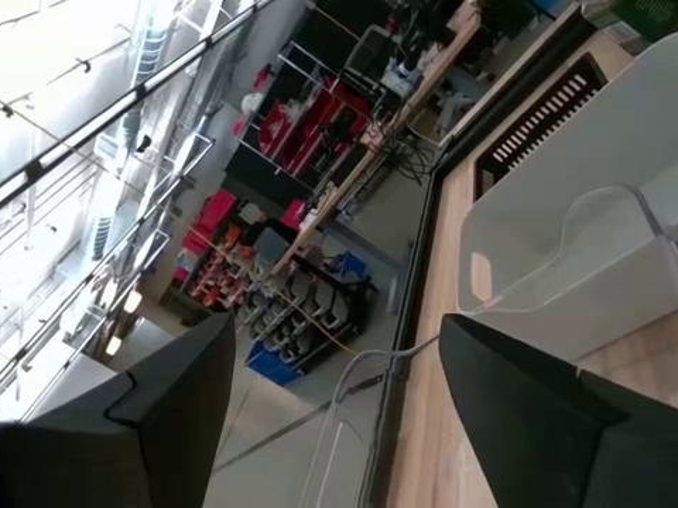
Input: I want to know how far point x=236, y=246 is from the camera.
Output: 9.6 feet.
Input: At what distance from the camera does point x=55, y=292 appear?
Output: 14.5 feet.
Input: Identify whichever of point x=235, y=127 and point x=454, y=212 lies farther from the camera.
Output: Point x=235, y=127.
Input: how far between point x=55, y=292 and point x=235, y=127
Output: 8.3 feet.
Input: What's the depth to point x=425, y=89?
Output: 6.6 feet.
